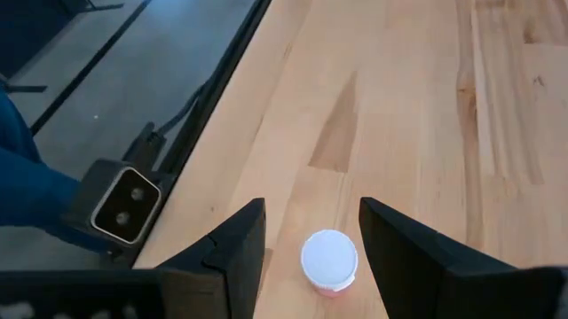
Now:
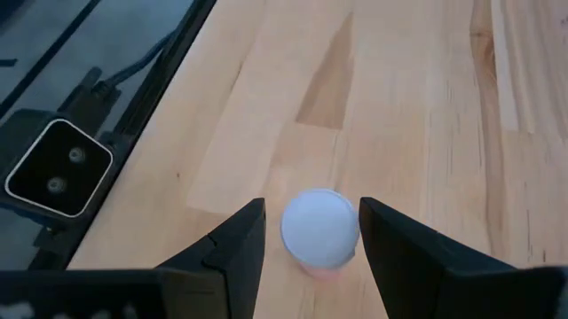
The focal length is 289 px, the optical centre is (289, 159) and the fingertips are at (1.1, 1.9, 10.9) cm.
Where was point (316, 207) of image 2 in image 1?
[327, 244]
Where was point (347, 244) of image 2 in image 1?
[350, 271]
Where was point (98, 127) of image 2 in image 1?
[150, 169]
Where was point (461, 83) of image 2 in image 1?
[447, 133]
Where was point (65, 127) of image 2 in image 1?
[131, 173]
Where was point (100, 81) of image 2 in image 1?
[152, 133]
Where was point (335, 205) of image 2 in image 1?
[343, 243]
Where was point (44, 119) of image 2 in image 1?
[116, 167]
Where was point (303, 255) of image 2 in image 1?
[316, 278]
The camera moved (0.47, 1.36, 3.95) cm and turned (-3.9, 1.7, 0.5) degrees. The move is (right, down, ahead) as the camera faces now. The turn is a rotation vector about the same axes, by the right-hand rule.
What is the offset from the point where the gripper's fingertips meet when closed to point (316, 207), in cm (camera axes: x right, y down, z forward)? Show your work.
Match in image 1: (327, 244)
Lens distortion: small
Without the rotation = (327, 244) rotated by (3.9, -1.7, -0.5) degrees = (318, 222)
Shift in y = 222 − 207 = 15 px
Pixels from centre = 222 − 159 = 63 px
Depth = (focal length × move down − pixels from centre × move ahead) ÷ shift = (289 × 1.36 − 63 × 3.95) ÷ 15 = (393.04 − 248.85) ÷ 15 = 144.19 ÷ 15 = 9.6 cm
Right of the camera = (x − centre x) × depth ÷ focal length = (316 − 289) × 9.6 ÷ 289 = 0.9 cm
Down from the camera = (y − centre y) × depth ÷ focal length = (207 − 159) × 9.6 ÷ 289 = 1.6 cm
From the fingertips = (right, down, depth) − fingertips = (0.9, 1.6, 9.6) − (1.1, 1.9, 10.9) = (-0.2, -0.3, -1.3) cm
Between the fingers? yes
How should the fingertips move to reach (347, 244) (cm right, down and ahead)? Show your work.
Match in image 1: (350, 271)
Lens distortion: small
Without the rotation = (350, 271) rotated by (3.9, -1.7, -0.5) degrees = (341, 248)
Shift in x = 341 − 347 = -6 px, too small to triangulate
Depth ≈ 9.4 cm
Right of the camera = (x − centre x) × depth ÷ focal length = (347 − 289) × 9.4 ÷ 289 = 1.9 cm
Down from the camera = (y − centre y) × depth ÷ focal length = (244 − 159) × 9.4 ÷ 289 = 2.8 cm
From the fingertips = (right, down, depth) − fingertips = (1.9, 2.8, 9.4) − (1.1, 1.9, 10.9) = (0.8, 0.9, -1.5) cm
Between the fingers? yes
